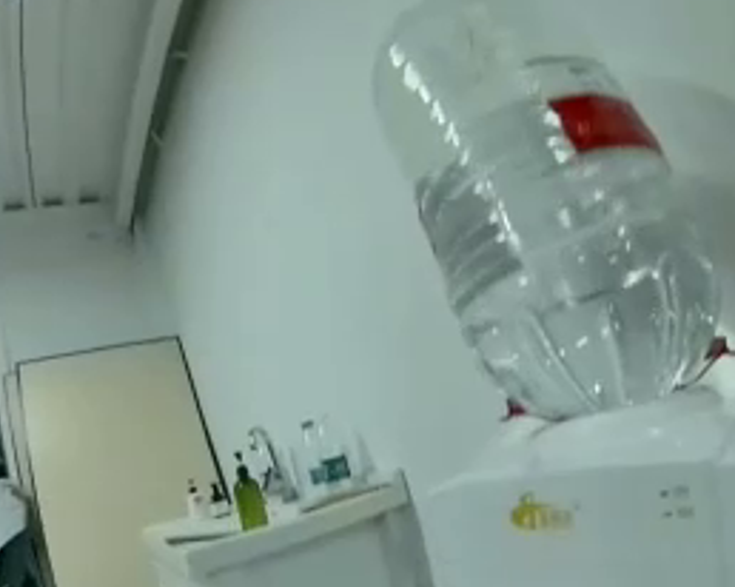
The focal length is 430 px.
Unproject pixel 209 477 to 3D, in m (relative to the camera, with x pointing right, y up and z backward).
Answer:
(-0.725, -0.830, -1.765)

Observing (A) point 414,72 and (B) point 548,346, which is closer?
(B) point 548,346

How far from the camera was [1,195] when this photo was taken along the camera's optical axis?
2.047 metres

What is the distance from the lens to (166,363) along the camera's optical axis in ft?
6.680

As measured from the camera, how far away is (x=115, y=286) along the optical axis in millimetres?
2249

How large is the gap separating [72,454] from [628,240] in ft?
6.799

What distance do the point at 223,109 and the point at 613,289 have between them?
155.8 cm

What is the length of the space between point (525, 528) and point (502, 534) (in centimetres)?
2.4

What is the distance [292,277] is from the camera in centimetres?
123.3

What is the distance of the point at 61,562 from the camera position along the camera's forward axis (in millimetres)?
1235

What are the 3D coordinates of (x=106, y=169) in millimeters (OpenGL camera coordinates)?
(-1491, 820, -2344)

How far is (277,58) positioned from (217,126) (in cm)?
45.4

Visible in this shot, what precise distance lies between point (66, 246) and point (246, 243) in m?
1.610

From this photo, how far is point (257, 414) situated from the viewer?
143.6 cm

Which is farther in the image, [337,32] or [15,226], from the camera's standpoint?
[15,226]

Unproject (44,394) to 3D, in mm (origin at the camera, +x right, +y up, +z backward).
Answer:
(-1525, -400, -1653)

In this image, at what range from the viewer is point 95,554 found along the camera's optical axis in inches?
52.12

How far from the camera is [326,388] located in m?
1.115

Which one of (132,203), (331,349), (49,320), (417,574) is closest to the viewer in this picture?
(417,574)

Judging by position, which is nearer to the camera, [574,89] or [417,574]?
[574,89]

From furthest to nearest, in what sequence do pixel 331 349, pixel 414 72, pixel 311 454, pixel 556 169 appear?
1. pixel 331 349
2. pixel 311 454
3. pixel 414 72
4. pixel 556 169

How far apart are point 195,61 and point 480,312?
1.864 metres

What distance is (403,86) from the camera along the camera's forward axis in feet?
1.562
